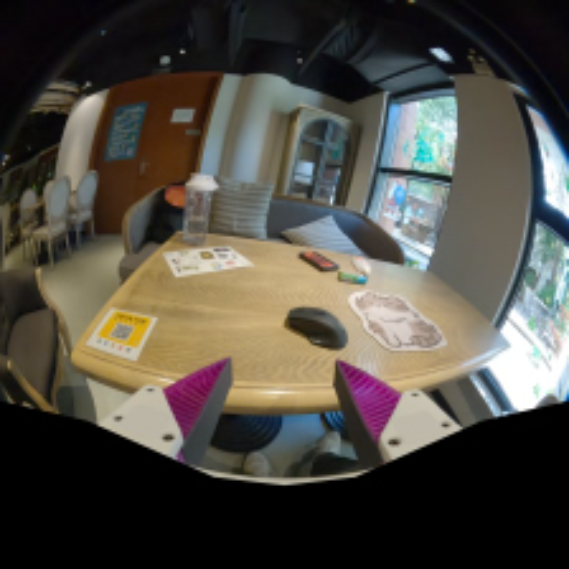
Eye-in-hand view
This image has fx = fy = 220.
- which is nearer, the yellow-and-white card @ x=120, y=331 or the round wooden table @ x=229, y=318
- the yellow-and-white card
- From the camera, how far is the surface at x=209, y=336?
- 33.0 centimeters
- Can you tell how far the dark mouse @ x=316, y=326 is from the camera?
- 36.9 centimeters
